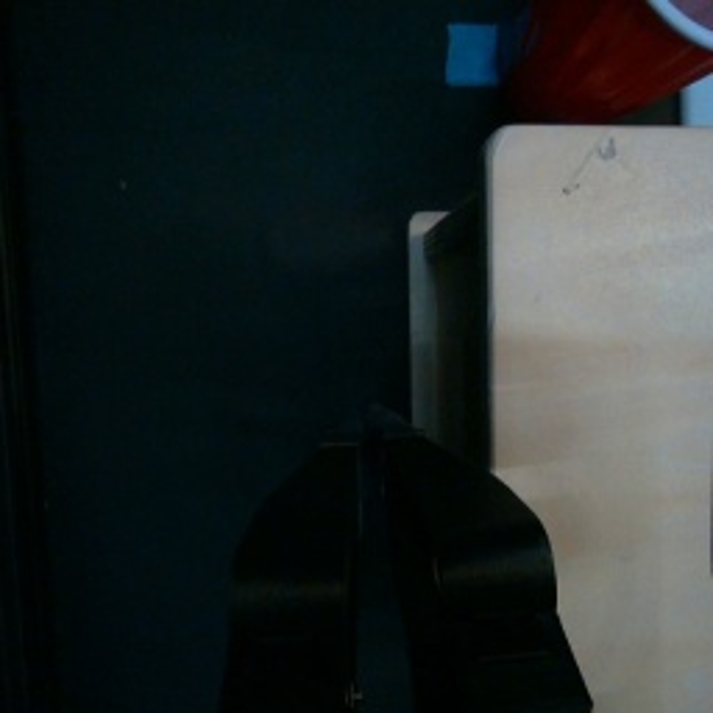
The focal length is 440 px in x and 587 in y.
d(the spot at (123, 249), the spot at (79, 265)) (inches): 1.0
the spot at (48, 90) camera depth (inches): 9.4
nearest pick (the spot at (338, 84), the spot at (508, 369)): spot at (508, 369)
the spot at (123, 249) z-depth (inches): 9.6
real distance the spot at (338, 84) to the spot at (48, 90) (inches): 6.3
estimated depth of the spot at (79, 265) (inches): 9.5
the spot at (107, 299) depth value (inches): 9.6
